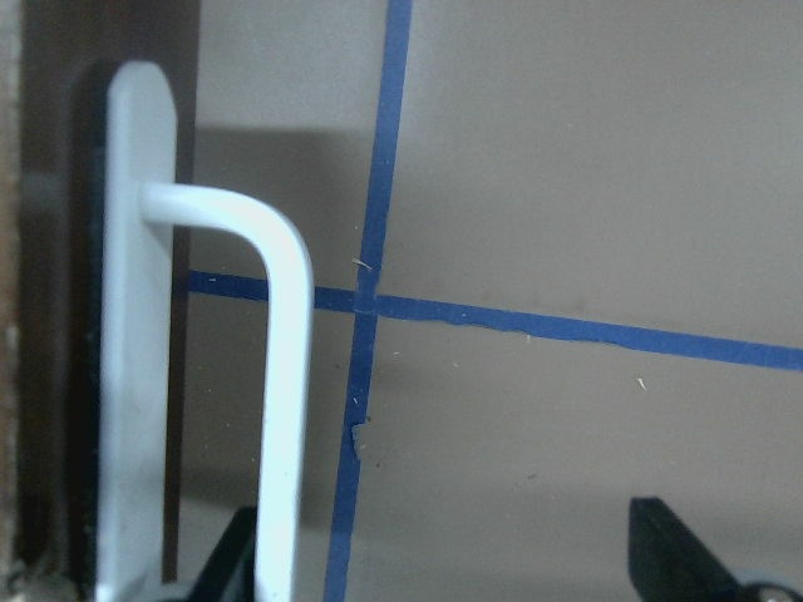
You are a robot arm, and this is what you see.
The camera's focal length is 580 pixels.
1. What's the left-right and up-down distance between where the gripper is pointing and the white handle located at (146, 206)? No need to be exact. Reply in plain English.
Depth aside, aligning with the white handle located at (146, 206) needs a move of 0.07 metres to the left and 0.08 metres up.
